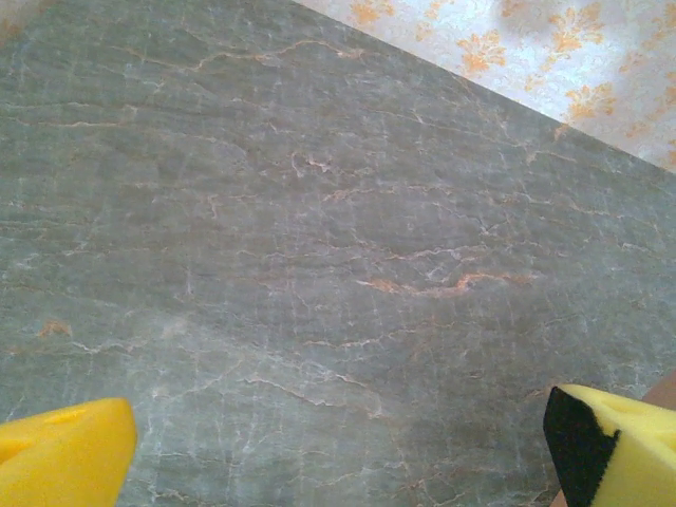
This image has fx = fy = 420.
the surface at (554, 245) z distance from camera - 420 mm
estimated depth of the surface at (185, 457) - 259 mm
sensor-to-surface at (564, 466) distance - 87 mm
farther from lens, the surface at (430, 173) or the surface at (407, 266) - the surface at (430, 173)
measured depth of the surface at (593, 76) - 462 mm
